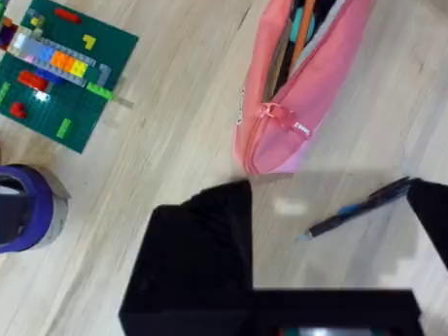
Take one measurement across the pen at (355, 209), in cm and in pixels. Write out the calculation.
Actual size ~ 13.3 cm
Edges: (298, 238), (411, 182)
Apparent size = sqrt((411 - 298)**2 + (238 - 182)**2) = 126 px
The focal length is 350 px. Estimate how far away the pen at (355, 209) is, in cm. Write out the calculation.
Distance = focal length * actual size / apparent size = 350 * 13.3 / 126 = 36.9 cm
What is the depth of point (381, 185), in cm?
38.3
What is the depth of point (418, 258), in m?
0.370
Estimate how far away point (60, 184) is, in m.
0.430
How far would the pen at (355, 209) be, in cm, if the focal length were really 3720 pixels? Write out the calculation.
Distance = focal length * actual size / apparent size = 3720 * 13.3 / 126 = 392.7 cm
